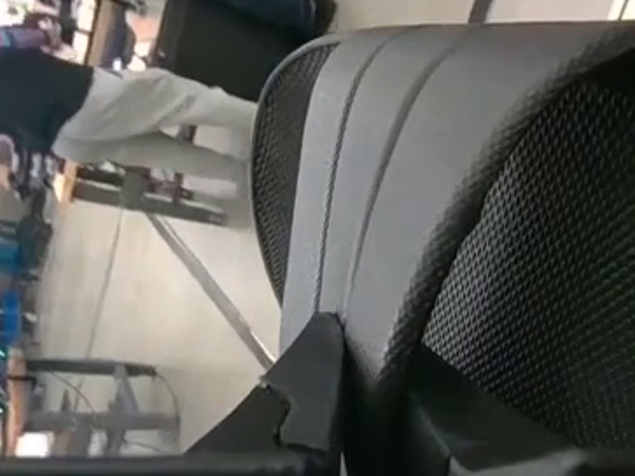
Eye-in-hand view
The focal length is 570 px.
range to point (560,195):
12.8 cm
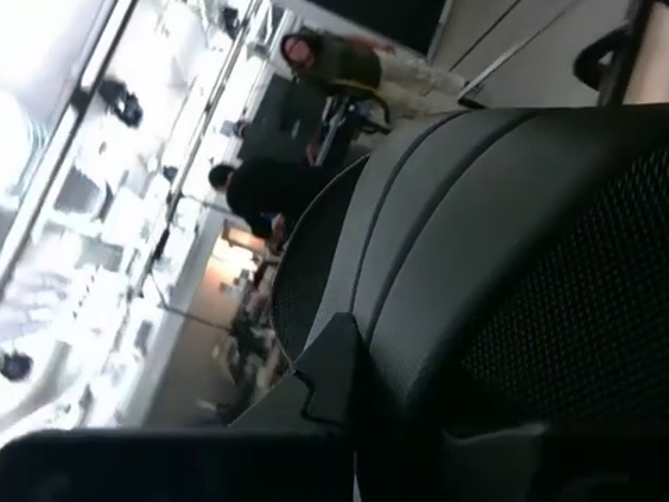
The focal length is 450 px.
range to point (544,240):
7.8 cm
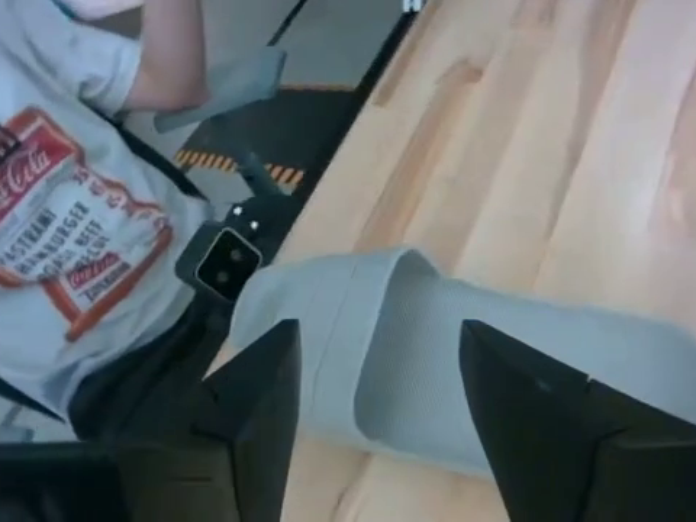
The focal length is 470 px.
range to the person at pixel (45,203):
57.3 cm
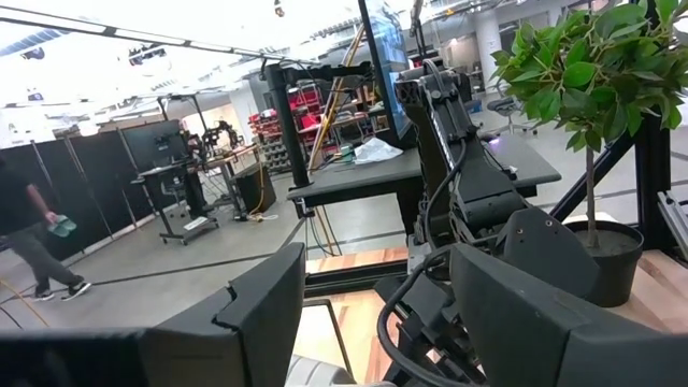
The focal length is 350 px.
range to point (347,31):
462.1 cm
